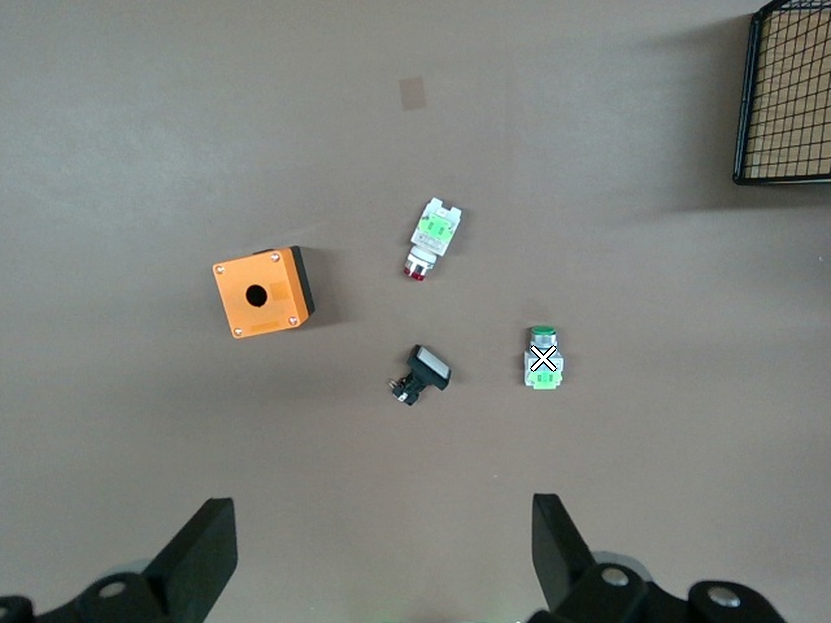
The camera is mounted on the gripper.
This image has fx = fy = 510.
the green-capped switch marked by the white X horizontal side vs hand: right
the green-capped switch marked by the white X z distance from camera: 53 cm
